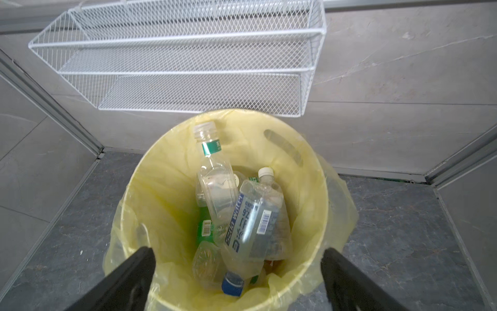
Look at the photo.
Hey, can you tell me whether the yellow bag seen at (156, 218) is to the left of the gripper? Format: JSON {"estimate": true}
Left or right in the image: which way should the green label seen at (211, 147) be moved to line up with the gripper? Format: JSON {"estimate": "right"}
Which direction on screen, down or up, brings the yellow bag seen at (156, 218) to the green label seen at (211, 147)? Format: JSON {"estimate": "up"}
